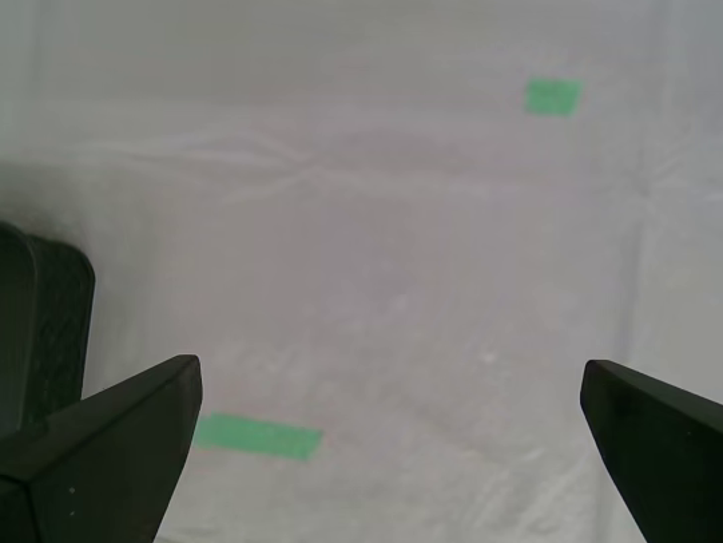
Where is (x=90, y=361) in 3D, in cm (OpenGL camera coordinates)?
(-16.4, -5.4, -30.4)

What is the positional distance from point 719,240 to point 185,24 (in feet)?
1.069

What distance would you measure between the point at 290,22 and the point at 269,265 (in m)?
0.142

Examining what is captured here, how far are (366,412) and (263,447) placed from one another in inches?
2.50

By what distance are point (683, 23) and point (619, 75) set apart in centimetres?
4.4

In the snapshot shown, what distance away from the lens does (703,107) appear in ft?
0.933

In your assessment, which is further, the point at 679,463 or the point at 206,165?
the point at 206,165

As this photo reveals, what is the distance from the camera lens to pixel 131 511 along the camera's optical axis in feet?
0.251

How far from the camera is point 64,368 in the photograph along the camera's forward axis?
0.283m

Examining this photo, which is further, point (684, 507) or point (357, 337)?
point (357, 337)

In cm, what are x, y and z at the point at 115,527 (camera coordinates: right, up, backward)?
(-3.6, -3.7, -7.2)

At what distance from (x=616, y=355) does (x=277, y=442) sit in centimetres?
19.6

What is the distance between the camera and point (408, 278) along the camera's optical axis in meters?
0.293

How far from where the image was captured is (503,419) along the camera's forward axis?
287 millimetres

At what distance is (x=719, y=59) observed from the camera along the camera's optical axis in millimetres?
285

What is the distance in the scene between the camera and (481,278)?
0.290 meters

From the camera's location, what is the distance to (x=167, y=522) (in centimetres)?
29.7

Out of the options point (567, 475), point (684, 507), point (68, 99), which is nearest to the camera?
point (684, 507)

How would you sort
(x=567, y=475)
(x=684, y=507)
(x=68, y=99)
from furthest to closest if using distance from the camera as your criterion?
(x=68, y=99) > (x=567, y=475) > (x=684, y=507)

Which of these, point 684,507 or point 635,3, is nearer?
point 684,507

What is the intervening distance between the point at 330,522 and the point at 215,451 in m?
0.078

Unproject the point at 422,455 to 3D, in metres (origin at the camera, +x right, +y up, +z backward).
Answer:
(0.035, -0.104, -0.290)

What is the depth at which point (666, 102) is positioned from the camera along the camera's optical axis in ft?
0.938
